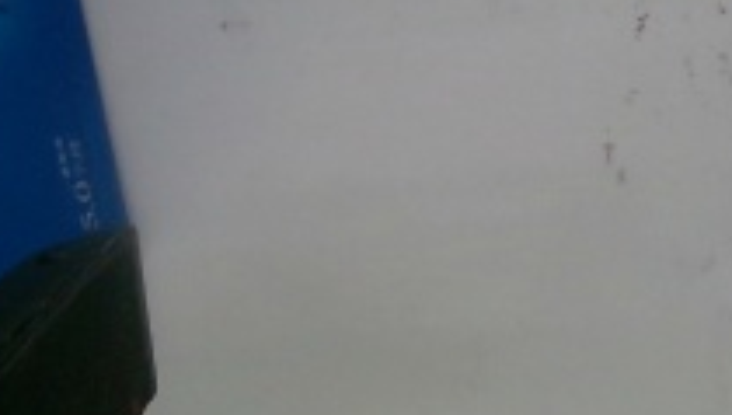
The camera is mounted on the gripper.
**When you look at this picture and think about how far things are from the camera, which would you say is nearer, the point at (695, 85) or the point at (284, 343)? Format: JSON**
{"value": "point at (695, 85)"}

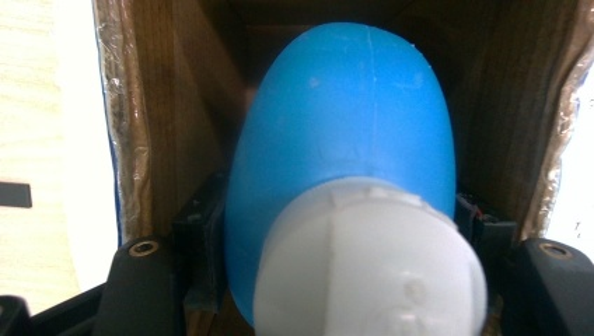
**When you look at this picture and think about how far things are from the camera, which would you say is nearer, the point at (91, 146) or the point at (512, 172)? Format: JSON**
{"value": "point at (512, 172)"}

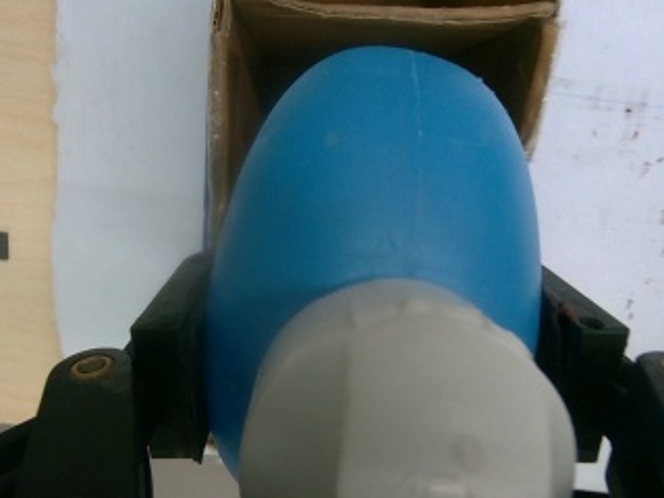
**When you look at this picture and think about how far things are from the camera, which would you say is nearer, the white cap at (405, 399) or the point at (646, 289)? Format: JSON**
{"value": "white cap at (405, 399)"}

